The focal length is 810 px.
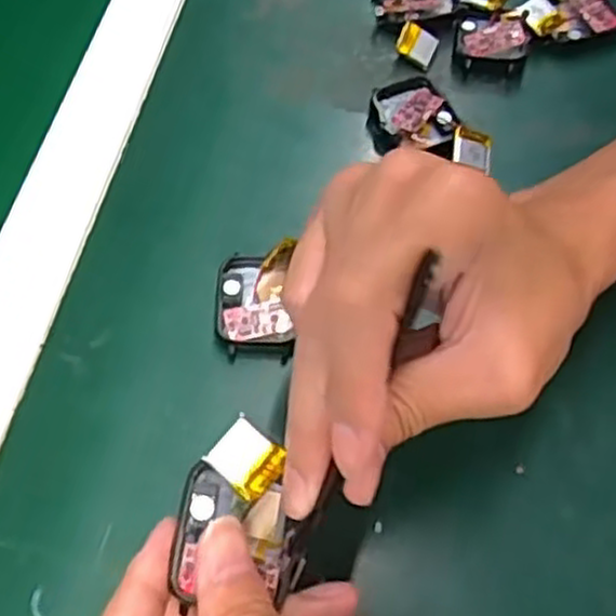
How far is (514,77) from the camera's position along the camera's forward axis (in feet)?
1.40

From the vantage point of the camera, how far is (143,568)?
9.78 inches

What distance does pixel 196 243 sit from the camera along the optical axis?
0.38m

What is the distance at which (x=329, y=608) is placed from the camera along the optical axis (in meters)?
0.27

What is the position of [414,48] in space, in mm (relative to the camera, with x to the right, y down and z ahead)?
(56, -139, 420)

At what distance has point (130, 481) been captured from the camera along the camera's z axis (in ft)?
1.08

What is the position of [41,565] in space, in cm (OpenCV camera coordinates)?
(-10.2, 9.7, 31.8)

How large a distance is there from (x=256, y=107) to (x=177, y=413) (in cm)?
16.7

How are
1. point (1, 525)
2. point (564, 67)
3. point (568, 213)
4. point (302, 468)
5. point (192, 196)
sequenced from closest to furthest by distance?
point (302, 468)
point (568, 213)
point (1, 525)
point (192, 196)
point (564, 67)

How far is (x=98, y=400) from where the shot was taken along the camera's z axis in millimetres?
345

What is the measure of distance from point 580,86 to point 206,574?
0.33m

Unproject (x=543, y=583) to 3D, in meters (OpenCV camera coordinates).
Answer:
(0.089, 0.104, 0.327)

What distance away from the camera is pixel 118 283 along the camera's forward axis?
0.37m

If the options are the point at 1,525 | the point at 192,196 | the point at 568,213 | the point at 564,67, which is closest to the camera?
the point at 568,213

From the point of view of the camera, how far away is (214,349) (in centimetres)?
35.9

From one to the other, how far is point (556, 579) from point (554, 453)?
4.7cm

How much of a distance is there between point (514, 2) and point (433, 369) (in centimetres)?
27.3

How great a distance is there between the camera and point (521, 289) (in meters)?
0.25

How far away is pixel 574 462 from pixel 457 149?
0.504 feet

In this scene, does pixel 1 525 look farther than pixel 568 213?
Yes

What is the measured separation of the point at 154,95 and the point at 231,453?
0.23 m

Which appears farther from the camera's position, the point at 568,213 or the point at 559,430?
the point at 559,430

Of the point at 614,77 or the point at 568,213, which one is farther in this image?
the point at 614,77
